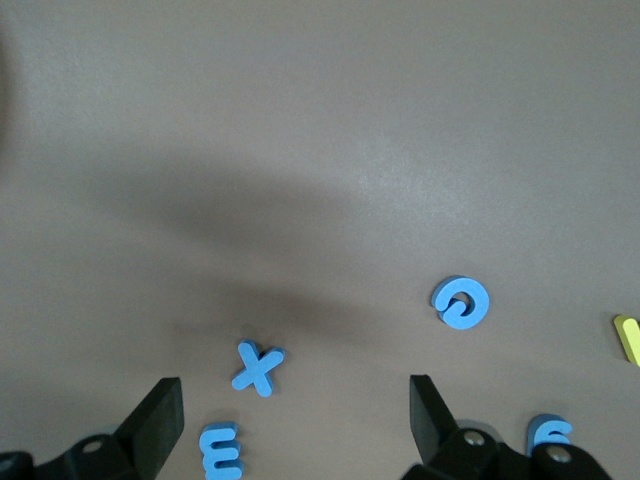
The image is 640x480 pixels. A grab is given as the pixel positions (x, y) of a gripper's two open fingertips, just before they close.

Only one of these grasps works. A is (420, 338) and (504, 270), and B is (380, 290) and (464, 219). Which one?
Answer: A

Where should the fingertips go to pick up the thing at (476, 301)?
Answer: [[431, 334], [487, 267]]

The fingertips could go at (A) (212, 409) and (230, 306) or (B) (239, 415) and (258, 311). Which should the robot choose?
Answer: B

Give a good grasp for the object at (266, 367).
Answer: [[236, 316], [279, 413]]

